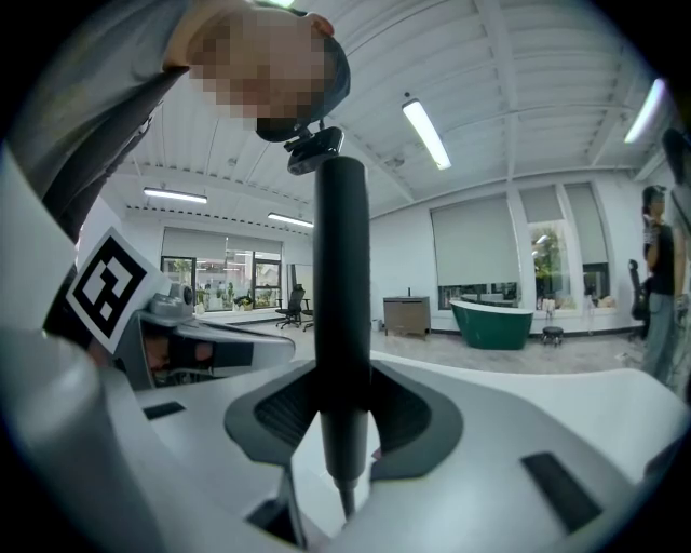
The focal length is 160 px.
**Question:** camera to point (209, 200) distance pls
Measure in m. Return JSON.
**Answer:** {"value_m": 2.58}

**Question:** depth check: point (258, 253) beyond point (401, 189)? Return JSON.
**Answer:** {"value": true}

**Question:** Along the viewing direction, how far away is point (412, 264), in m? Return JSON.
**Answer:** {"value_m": 3.20}

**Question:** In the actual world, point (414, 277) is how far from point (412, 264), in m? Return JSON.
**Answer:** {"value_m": 0.27}

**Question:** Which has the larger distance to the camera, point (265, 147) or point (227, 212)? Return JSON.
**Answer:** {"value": "point (227, 212)"}

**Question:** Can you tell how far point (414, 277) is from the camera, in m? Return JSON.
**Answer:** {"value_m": 3.18}

